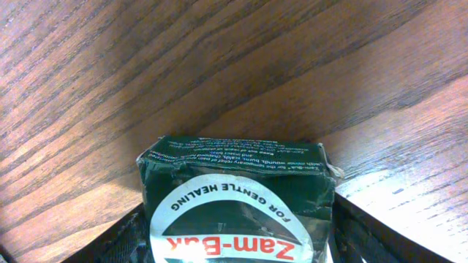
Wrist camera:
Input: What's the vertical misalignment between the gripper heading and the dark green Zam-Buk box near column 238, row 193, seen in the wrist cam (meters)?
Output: up 0.023m
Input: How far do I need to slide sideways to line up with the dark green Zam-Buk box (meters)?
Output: right 0.002m
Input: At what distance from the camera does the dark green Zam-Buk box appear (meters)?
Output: 0.073m
